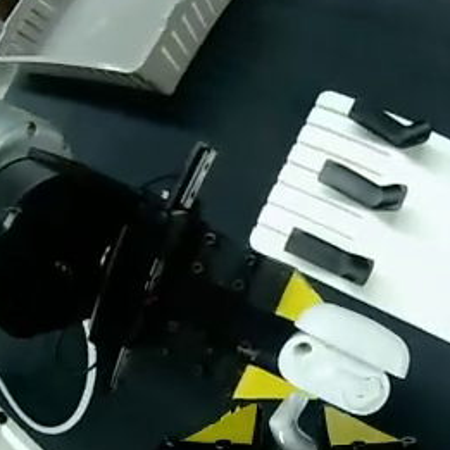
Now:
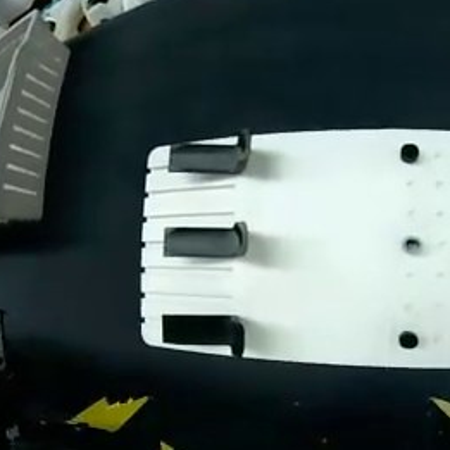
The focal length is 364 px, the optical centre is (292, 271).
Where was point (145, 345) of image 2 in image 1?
[249, 246]
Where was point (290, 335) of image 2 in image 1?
[387, 288]
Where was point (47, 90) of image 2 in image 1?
out of view
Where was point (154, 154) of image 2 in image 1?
[327, 95]
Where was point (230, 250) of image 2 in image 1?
[371, 202]
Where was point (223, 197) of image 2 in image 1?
[376, 158]
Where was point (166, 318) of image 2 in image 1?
[296, 230]
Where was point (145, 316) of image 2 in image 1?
[260, 222]
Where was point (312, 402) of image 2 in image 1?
hidden
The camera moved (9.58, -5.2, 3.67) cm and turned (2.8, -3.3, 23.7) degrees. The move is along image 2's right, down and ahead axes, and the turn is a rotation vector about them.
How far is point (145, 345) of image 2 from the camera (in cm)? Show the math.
Same point in image 1: (249, 246)
Lens distortion: too large to triangulate
Depth by eye: about 28.1 cm
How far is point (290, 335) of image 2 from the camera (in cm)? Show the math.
Same point in image 1: (387, 288)
Lens distortion: small
Corrected for the turn = (387, 288) rotated by (-2.8, 3.3, -23.7) degrees = (412, 261)
Shift in x = 412 - 290 = 122 px
Pixels from centre = 412 - 292 = 120 px
Depth = (focal length * move right - pixels from centre * move ahead) / shift = (364 * 9.58 - 120 * 3.67) / 122 = (3487.12 - 440.4) / 122 = 3046.72 / 122 = 25.0 cm
